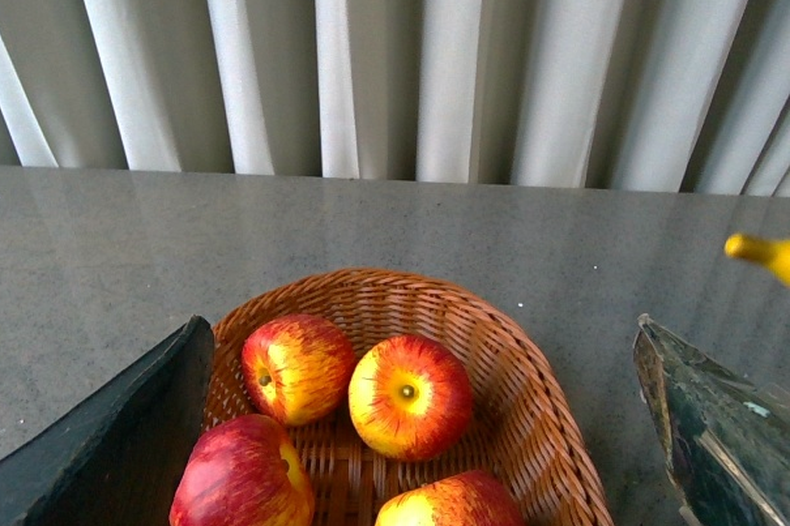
Is the apple basket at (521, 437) to your left, gripper-wise?
Nope
Measured only along the gripper's pointing direction, how far away from the fingertips is the apple basket? I need it in m. Digits only.
0.125
